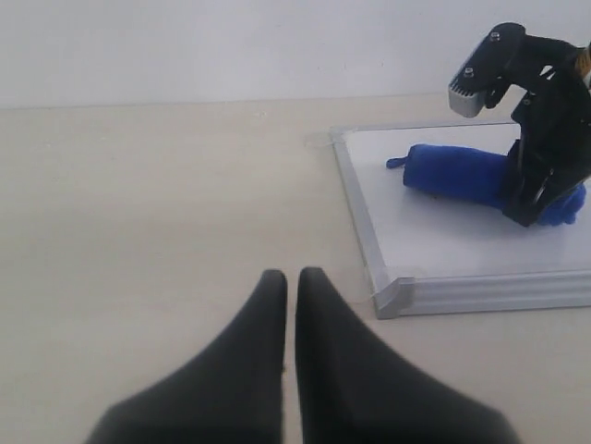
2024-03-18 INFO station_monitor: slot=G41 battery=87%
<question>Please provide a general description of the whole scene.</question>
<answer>A pale tabletop stands before a light-coloured wall, and a shallow, pale tray with a raised rim rests on its right side. A blue, elongated object lies in the tray, with a black mechanical device reaching over it from the right. Two dark gripper fingers extend into view from the bottom edge.</answer>
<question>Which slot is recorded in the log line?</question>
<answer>The slot recorded in the log line is G41.</answer>
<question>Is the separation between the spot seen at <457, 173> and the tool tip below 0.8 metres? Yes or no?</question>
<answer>yes</answer>
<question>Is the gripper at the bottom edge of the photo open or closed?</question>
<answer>The gripper appears to be almost fully closed, with only a narrow gap between its two fingers.</answer>
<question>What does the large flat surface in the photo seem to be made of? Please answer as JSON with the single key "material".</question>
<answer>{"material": "wood"}</answer>
